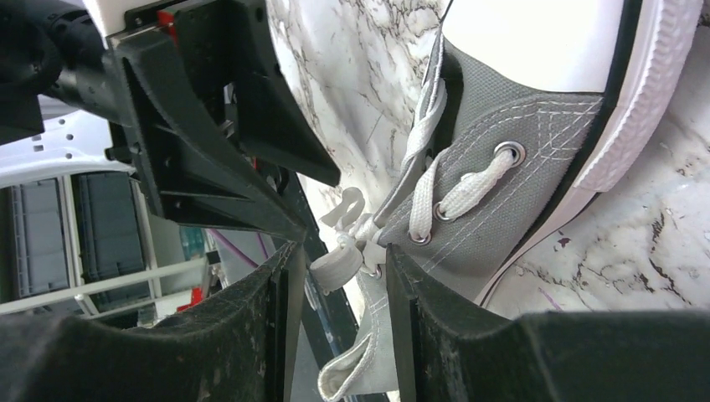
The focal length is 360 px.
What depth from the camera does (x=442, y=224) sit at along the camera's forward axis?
140 millimetres

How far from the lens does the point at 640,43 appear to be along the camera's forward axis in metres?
0.092

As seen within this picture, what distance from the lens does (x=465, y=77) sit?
0.123m

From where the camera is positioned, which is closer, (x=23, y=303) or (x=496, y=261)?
(x=496, y=261)

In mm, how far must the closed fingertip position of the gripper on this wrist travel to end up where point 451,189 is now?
49

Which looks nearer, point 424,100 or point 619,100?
point 619,100

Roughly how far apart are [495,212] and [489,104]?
0.122 ft

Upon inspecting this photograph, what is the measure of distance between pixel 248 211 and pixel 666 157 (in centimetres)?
18.2

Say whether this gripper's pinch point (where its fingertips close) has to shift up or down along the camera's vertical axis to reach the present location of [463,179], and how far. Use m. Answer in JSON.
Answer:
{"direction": "up", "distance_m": 0.027}

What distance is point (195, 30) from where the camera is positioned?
179 millimetres

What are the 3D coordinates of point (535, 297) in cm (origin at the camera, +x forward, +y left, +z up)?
(16.8, -8.3, -4.4)

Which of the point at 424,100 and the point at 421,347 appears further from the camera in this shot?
the point at 424,100

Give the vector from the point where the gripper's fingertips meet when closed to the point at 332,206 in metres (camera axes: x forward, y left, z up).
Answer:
(0.175, 0.016, 0.016)

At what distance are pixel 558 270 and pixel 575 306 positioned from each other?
0.016m

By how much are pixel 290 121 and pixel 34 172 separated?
0.301 meters

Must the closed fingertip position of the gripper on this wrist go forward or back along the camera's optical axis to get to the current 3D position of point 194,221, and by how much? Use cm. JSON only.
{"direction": "forward", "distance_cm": 5.5}

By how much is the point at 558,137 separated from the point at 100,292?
2.451 m

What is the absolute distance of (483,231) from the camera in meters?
0.132

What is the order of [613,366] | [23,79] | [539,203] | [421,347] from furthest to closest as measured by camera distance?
[23,79] → [539,203] → [421,347] → [613,366]

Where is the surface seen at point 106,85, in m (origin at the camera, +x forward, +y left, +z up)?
(0.182, 0.126, 0.060)

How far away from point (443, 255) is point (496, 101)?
0.061 meters

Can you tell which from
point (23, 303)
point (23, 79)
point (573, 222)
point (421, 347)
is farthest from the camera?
point (23, 303)

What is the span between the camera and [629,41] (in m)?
0.092

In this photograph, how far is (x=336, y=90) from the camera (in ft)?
0.931

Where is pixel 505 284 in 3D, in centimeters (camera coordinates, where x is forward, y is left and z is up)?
(18.1, -7.4, -4.1)

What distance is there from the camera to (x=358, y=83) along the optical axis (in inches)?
10.12

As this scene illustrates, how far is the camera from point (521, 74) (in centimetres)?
10.8
